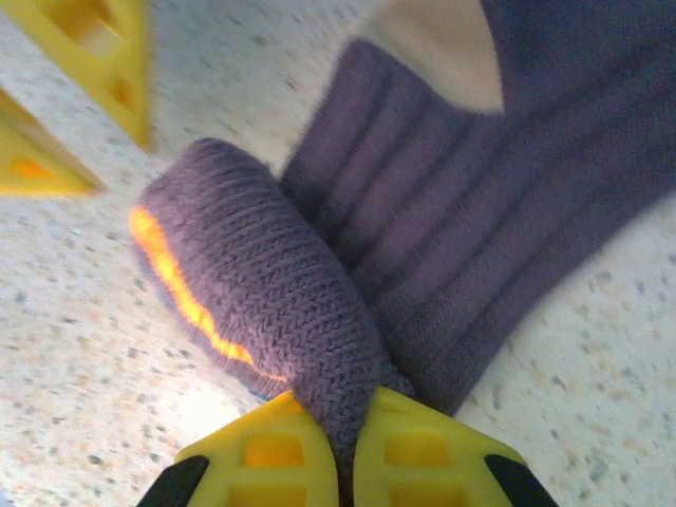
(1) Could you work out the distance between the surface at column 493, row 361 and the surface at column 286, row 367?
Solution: 59 mm
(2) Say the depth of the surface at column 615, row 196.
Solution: 104 mm
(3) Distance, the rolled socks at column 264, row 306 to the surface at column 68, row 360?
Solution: 115 mm
